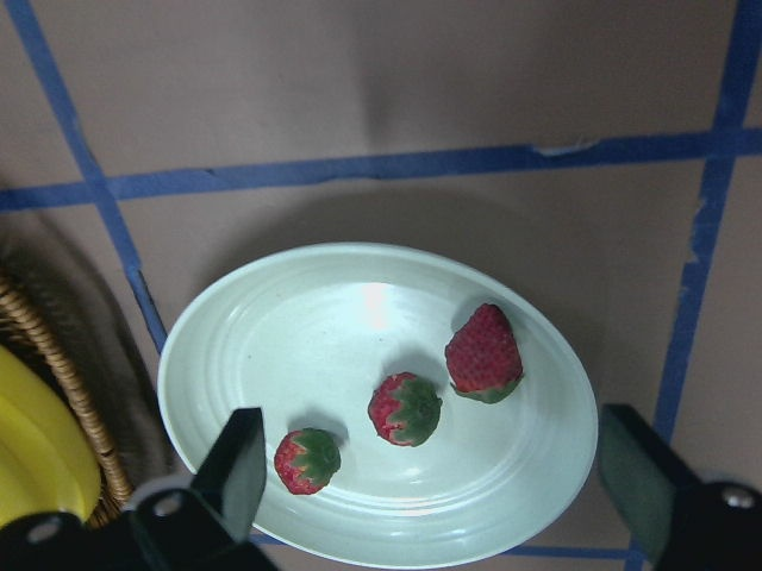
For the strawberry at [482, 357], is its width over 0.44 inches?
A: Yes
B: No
A
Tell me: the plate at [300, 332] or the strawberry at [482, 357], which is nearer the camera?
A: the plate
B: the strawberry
B
